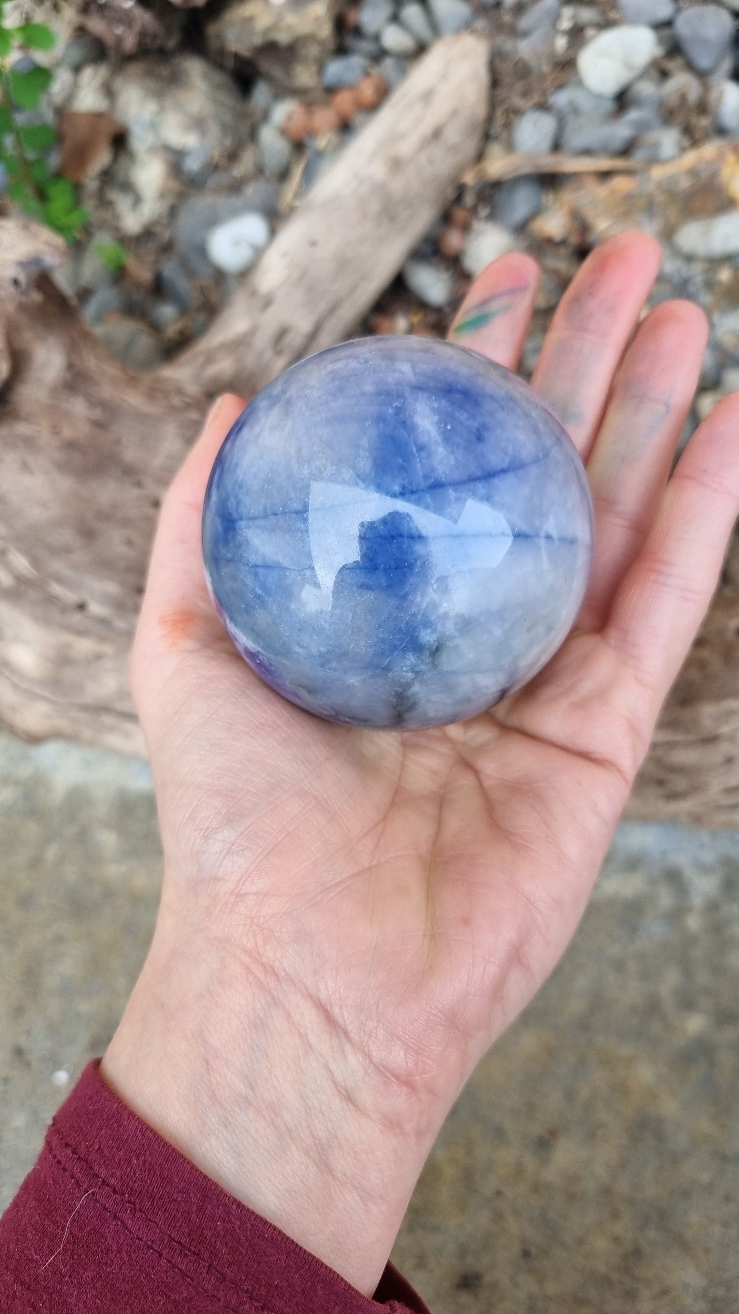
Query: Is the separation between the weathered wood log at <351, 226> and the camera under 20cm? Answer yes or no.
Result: No.
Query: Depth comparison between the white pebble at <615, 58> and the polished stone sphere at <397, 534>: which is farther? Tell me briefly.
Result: The white pebble is more distant.
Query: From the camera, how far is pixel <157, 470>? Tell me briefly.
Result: It's roughly 38.5cm from the lens.
